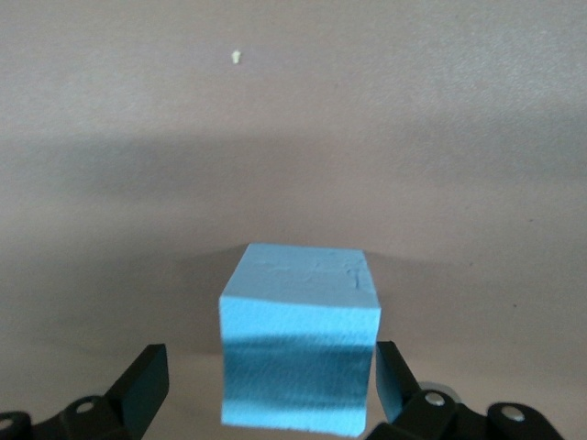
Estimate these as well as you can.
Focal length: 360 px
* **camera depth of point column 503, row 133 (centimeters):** 16
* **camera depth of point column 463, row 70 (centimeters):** 15
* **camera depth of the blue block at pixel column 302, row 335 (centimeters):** 13
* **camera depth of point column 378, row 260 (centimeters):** 18
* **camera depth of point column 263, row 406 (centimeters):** 14
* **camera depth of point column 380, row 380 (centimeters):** 14
